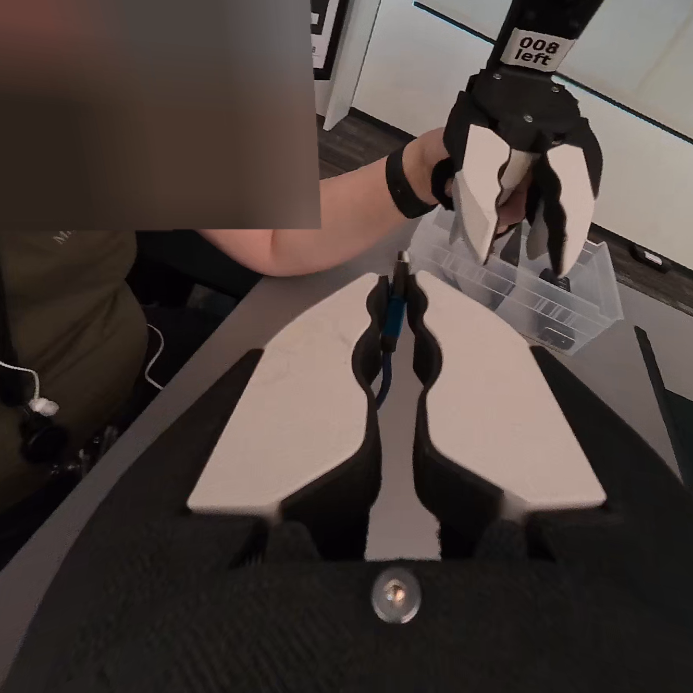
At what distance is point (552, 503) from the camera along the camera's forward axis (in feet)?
0.207

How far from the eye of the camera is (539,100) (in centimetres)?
24.2

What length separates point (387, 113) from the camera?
2719 mm

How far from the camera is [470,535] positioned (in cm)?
7.6

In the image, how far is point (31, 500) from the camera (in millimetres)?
434

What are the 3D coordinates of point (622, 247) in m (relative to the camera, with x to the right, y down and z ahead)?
(2.000, -0.717, 2.707)

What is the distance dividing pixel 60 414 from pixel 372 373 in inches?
15.87

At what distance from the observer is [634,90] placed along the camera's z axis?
7.135ft

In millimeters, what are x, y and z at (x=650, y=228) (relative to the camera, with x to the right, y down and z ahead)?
(2139, -830, 2599)

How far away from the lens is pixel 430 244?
0.524 meters

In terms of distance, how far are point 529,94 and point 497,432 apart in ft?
0.866

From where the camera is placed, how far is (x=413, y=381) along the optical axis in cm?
47.7

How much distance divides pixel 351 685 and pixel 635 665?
30 mm

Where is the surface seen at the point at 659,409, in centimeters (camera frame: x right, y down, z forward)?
(45.6, 9.0, 56.1)

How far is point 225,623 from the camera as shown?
0.054m

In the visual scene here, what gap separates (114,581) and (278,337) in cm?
5.3

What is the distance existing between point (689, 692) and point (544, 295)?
540mm
